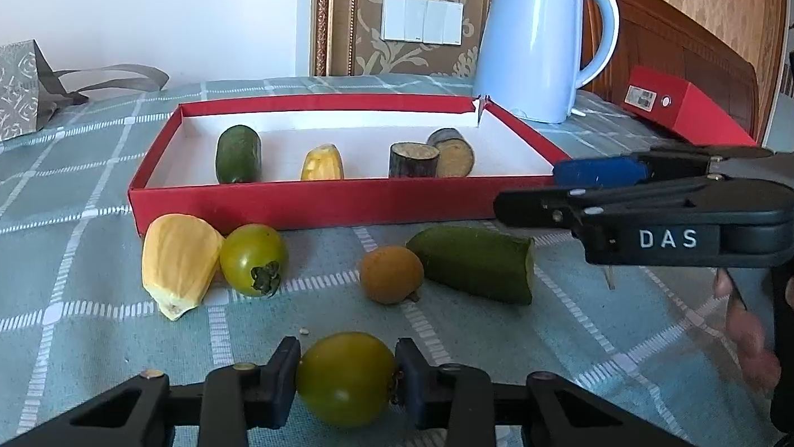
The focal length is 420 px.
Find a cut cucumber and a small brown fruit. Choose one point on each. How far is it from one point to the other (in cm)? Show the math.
Cut cucumber: at (472, 261), depth ≈ 20.5 cm
Small brown fruit: at (391, 275), depth ≈ 19.5 cm
Offset in the image plane ≈ 4.3 cm
Depth offset = 20.5 − 19.5 = 1.0 cm
Total distance = √(offset in the image plane² + depth offset²) = √(4.3² + 1.0²) = 4.4 cm
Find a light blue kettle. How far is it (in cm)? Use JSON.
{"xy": [539, 41], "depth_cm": 47.9}
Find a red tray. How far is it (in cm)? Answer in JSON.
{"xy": [342, 204], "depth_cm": 24.5}
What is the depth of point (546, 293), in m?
0.22
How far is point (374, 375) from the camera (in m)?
0.13
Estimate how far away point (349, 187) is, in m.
0.24
